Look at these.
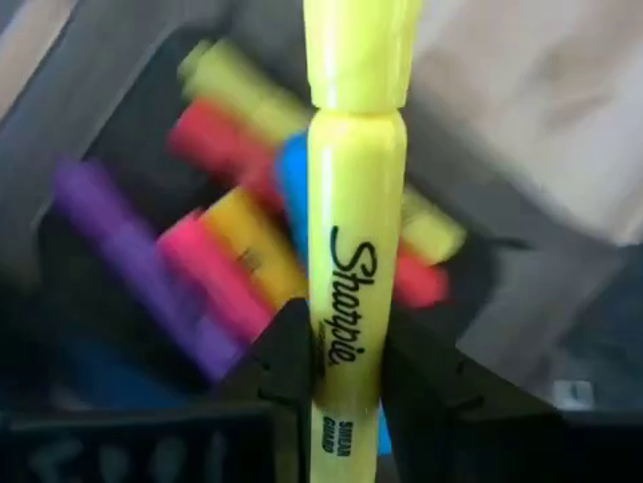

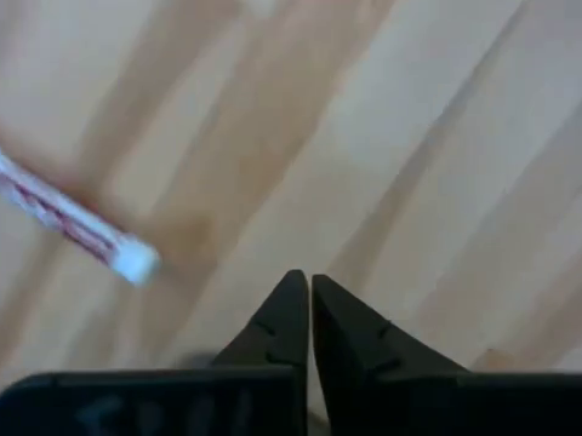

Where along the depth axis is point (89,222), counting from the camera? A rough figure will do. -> 17 cm.
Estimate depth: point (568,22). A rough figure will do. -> 16 cm.
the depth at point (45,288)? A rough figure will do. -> 19 cm.
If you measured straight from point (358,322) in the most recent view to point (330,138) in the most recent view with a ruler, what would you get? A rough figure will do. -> 11 cm.
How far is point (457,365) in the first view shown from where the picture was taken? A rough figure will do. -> 7 cm.
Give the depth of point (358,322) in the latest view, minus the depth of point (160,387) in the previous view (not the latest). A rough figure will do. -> -9 cm.
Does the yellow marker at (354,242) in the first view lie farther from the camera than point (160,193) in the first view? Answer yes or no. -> No.
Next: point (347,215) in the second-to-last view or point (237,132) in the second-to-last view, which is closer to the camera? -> Point (347,215) in the second-to-last view.
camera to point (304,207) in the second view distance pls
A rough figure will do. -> 18 cm.
